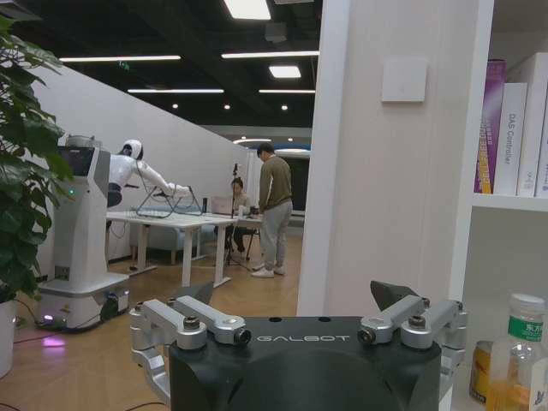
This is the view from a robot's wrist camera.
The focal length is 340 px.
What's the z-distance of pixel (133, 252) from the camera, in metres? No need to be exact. 4.3
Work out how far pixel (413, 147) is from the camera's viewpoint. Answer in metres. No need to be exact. 0.7
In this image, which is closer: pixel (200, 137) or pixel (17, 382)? pixel (17, 382)
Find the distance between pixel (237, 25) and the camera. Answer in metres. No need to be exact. 5.6
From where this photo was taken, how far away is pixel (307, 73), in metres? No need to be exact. 6.6
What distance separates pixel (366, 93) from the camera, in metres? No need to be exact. 0.7
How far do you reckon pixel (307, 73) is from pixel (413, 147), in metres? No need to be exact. 6.4
